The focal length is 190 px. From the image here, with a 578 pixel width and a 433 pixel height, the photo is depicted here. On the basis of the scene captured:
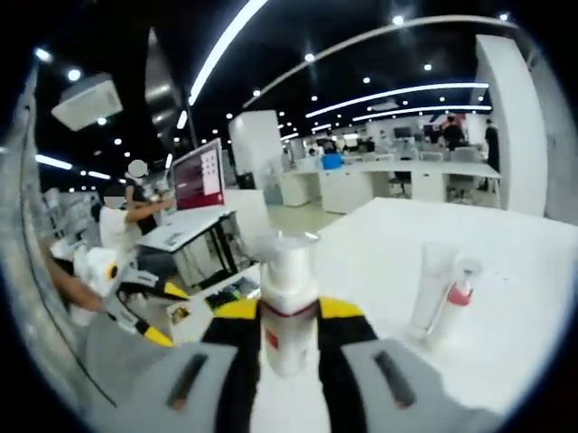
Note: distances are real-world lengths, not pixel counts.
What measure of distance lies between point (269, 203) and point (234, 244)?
2.590m

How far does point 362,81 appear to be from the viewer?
135.59 inches

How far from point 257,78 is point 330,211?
9.796ft

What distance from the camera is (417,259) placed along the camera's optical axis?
429 mm

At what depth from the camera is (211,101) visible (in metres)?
3.527

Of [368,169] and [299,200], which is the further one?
[299,200]

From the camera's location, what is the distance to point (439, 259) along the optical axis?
181 mm

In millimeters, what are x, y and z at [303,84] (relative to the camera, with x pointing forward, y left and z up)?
(3631, -345, 3033)

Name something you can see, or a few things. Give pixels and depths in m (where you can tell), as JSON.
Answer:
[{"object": "white tube", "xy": [432, 287], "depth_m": 0.189}, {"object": "red-capped bottle", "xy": [457, 302]}, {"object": "white pump bottle", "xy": [287, 266], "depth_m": 0.086}, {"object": "red-screened monitor", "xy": [199, 177], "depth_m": 0.633}]

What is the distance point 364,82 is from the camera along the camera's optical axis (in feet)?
11.436

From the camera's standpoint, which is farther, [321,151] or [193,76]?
[321,151]

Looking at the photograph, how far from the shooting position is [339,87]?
3.881 meters

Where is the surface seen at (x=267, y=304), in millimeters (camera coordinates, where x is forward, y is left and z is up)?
(95, 12, -49)

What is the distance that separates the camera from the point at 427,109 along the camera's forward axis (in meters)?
3.820

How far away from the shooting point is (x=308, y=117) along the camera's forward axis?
5497 millimetres

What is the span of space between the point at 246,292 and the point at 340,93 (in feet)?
17.511

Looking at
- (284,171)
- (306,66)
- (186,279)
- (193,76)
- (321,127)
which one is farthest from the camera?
(321,127)

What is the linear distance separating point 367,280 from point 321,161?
3.025 meters
